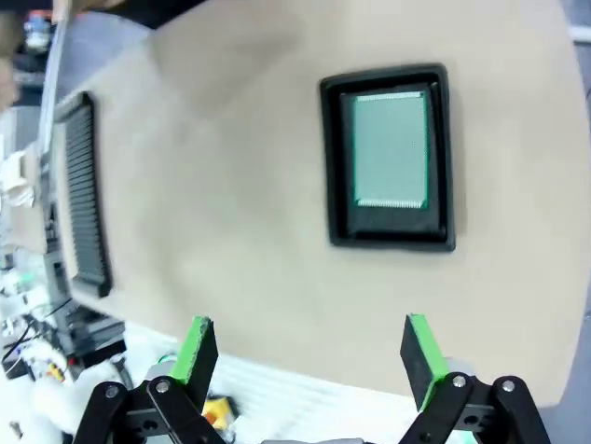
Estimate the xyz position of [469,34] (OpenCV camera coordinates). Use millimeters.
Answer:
(183, -199, 283)

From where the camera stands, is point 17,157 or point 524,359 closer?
point 524,359

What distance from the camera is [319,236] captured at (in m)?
0.410

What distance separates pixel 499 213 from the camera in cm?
29.9

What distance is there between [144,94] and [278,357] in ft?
1.701

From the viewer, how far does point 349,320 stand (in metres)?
0.406

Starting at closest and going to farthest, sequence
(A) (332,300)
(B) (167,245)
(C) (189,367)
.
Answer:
1. (C) (189,367)
2. (A) (332,300)
3. (B) (167,245)

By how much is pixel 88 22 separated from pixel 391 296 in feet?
11.619

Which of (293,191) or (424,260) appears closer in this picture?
(424,260)

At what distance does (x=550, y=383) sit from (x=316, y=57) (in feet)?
1.600

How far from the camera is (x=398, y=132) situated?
13.07 inches

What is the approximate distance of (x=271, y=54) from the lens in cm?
40.6

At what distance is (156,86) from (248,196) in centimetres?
28.8

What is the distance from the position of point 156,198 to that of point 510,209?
1.782 feet

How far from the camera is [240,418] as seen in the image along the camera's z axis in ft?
2.535

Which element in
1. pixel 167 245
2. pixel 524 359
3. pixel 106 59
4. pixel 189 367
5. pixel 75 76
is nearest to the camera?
pixel 189 367

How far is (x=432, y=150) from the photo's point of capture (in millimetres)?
317

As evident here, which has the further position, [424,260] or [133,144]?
[133,144]

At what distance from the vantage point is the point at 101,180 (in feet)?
2.197

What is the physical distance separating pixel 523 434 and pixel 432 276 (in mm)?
298

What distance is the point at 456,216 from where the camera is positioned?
0.324 m

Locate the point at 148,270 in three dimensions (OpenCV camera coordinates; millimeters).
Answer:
(-289, 95, 612)

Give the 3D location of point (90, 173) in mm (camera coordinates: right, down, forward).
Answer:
(-463, -111, 657)
